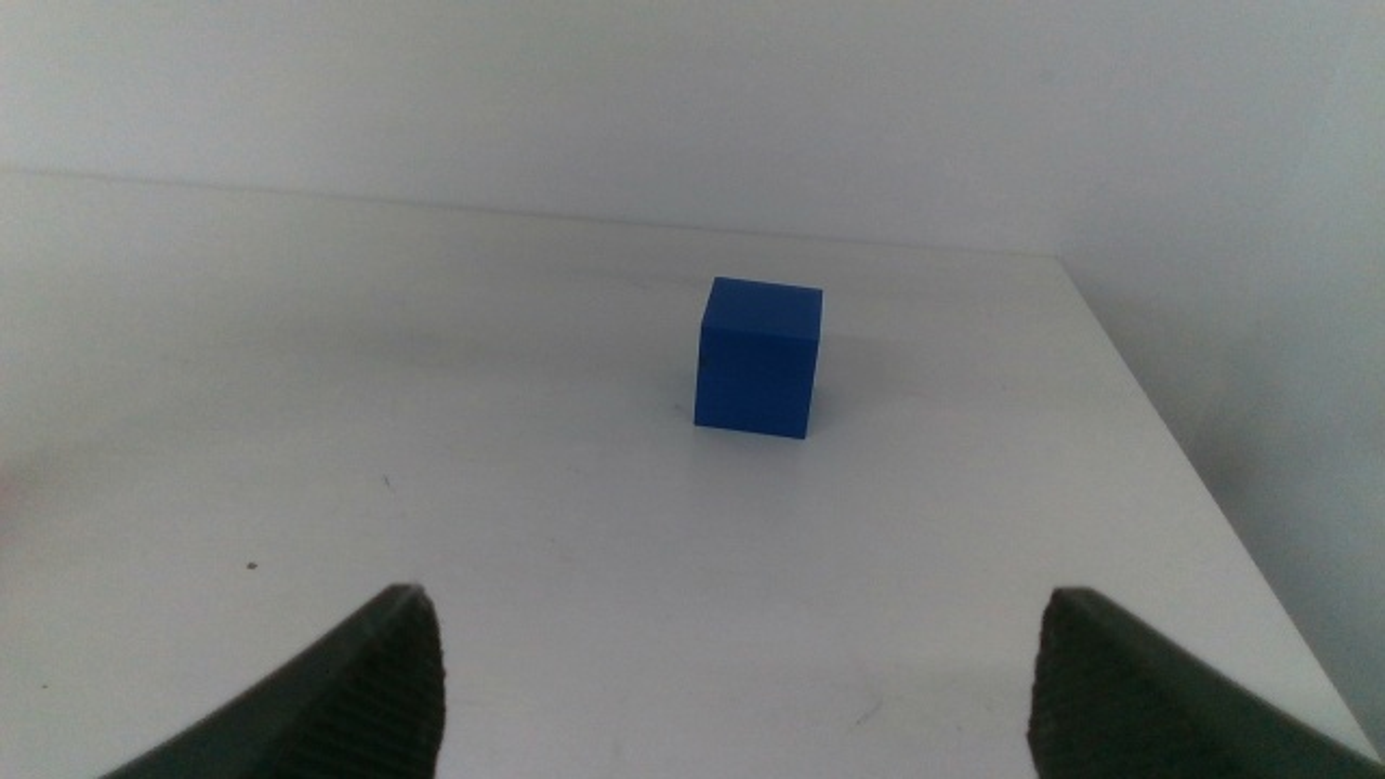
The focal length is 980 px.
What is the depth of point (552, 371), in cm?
47.6
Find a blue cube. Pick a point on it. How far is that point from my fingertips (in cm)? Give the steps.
Where the fingertips would meet: at (747, 648), depth ≈ 11.9 cm
Blue cube: at (758, 358), depth ≈ 42.2 cm
Forward = object depth - fingertip depth = 42.2 - 11.9 = 30.3 cm
Right of the fingertips ≈ 2.2 cm
Down from the fingertips ≈ -4.4 cm
Straight-line distance = √(forward² + right² + down²) = √(30.3² + 2.2² + (-4.4)²) = 30.7 cm
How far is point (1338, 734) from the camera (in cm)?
30.3
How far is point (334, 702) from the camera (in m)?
0.086
